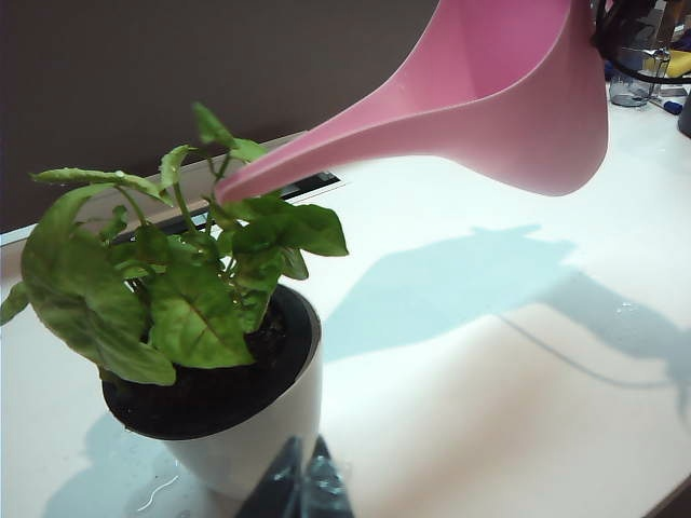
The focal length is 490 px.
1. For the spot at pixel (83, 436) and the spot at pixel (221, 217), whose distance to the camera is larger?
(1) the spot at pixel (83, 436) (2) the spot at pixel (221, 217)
(1) the spot at pixel (83, 436)
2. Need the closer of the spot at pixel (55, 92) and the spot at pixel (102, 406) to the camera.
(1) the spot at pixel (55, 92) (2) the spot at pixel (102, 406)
(2) the spot at pixel (102, 406)
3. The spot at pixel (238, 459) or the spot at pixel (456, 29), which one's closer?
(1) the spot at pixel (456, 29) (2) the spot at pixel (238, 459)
(2) the spot at pixel (238, 459)
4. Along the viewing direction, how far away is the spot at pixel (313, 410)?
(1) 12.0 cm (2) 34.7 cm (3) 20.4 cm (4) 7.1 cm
(2) 34.7 cm
